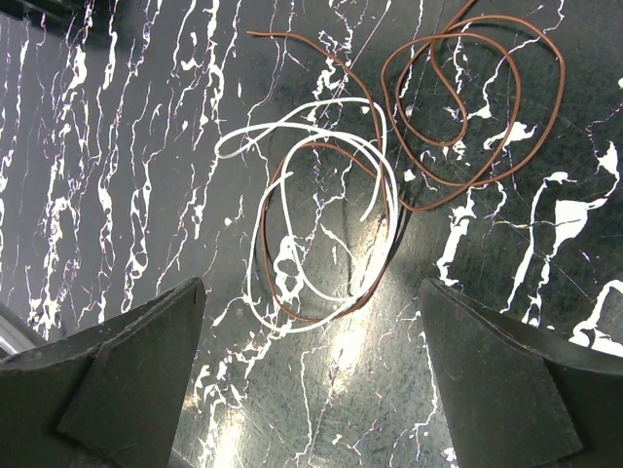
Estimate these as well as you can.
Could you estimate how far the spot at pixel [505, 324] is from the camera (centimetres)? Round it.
10 centimetres.

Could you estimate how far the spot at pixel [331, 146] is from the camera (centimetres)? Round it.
24 centimetres.

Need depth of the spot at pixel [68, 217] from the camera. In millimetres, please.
391 millimetres.

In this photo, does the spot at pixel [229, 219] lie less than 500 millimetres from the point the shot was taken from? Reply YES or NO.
YES.

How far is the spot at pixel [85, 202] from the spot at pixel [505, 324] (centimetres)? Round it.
40 centimetres.

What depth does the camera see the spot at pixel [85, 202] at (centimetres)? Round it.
38 centimetres.

